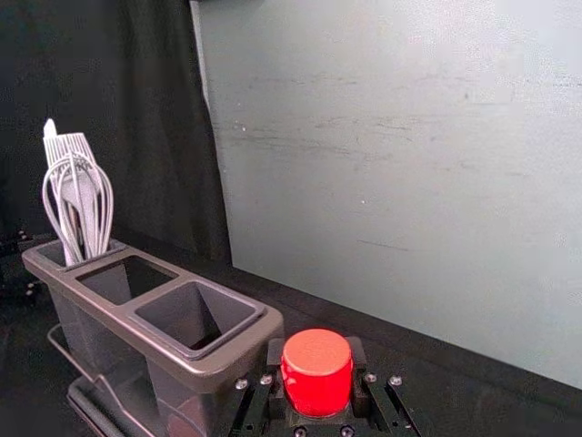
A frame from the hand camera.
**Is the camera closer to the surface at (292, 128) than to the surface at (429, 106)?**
no

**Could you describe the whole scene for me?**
A gripper at the bottom of the view has a bright red, rounded object between its jaws. To the left is a grey and brown holder with three compartments, one of which has a whisk and other pale utensils standing in it. Behind them are a dark curtain and a scuffed grey panel, and the surface below is dark.

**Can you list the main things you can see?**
Utensil holder, whisk and other utensils, red object, gripper, grey panel, dark curtain

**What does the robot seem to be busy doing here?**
Holding a red object near a utensil holder

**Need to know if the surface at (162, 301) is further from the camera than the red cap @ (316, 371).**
yes

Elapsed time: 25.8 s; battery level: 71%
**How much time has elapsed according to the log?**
The elapsed time is 25.8 s.

